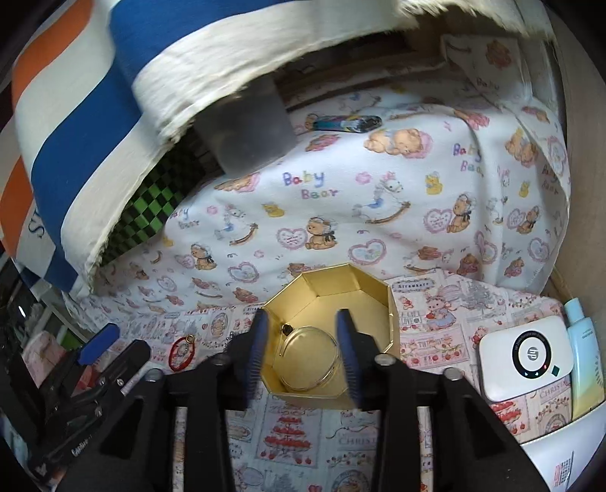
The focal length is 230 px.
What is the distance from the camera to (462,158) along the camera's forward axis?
0.133 m

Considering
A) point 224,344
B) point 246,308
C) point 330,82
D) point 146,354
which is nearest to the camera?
point 146,354

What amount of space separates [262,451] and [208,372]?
0.453 feet

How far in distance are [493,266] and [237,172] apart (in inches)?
9.86

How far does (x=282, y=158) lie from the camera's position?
0.176 meters

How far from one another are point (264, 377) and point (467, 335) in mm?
169

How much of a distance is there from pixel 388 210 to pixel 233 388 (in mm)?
158

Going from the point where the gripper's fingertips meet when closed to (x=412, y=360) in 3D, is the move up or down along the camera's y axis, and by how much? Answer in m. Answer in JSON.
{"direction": "down", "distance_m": 0.046}

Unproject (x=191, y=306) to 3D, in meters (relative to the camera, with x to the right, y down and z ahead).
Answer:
(-0.168, 0.078, 0.315)

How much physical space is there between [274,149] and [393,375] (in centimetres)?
17.9

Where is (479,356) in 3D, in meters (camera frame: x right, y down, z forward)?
(0.140, 0.081, 0.132)

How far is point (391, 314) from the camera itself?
0.478ft

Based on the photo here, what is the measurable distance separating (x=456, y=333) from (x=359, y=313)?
0.092 meters

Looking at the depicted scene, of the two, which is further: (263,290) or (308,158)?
(263,290)

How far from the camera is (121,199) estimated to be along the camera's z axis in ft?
0.490

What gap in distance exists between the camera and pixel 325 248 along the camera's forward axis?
0.214 meters

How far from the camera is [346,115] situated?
6.90 inches

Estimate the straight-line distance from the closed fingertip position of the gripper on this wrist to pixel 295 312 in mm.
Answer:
108

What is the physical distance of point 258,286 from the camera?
0.847ft

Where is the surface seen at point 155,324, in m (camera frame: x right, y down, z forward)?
(-0.253, 0.119, 0.325)

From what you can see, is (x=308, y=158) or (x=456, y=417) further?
(x=308, y=158)

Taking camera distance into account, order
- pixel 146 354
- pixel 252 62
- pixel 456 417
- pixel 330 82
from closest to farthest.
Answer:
pixel 456 417 → pixel 252 62 → pixel 146 354 → pixel 330 82

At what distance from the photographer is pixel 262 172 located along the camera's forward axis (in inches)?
6.71

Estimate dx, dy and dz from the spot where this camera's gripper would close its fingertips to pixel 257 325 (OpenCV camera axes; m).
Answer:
(-0.022, -0.004, -0.028)

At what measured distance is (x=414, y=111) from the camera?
14.0 centimetres

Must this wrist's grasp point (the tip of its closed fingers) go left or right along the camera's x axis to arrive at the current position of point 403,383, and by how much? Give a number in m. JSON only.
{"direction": "right", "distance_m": 0.033}
